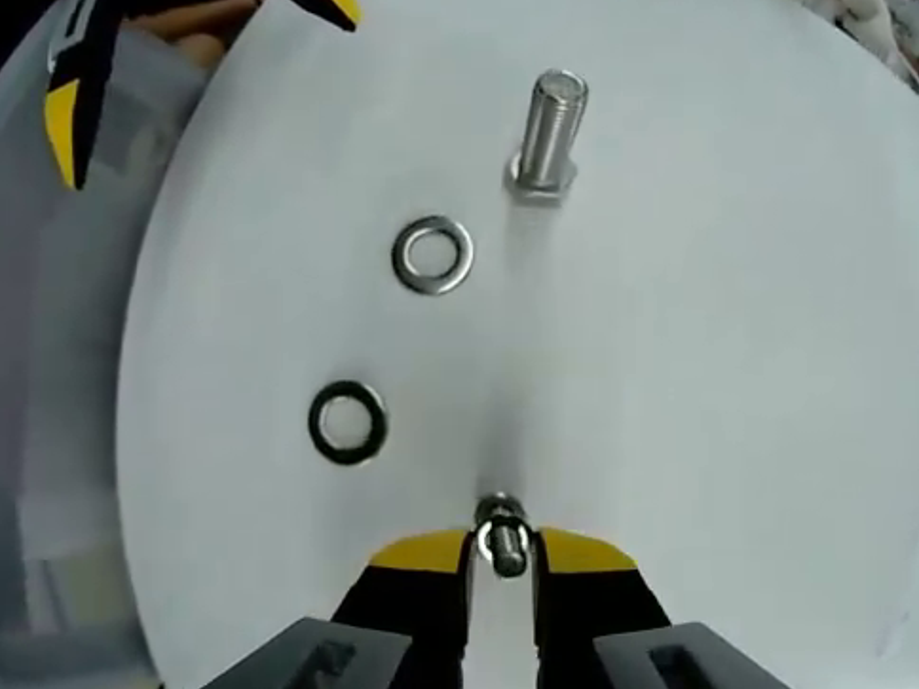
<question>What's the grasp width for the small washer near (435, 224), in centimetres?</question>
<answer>The small washer near (435, 224): about 3.6 cm.</answer>
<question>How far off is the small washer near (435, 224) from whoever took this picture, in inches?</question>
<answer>It's about 6.8 in away.</answer>
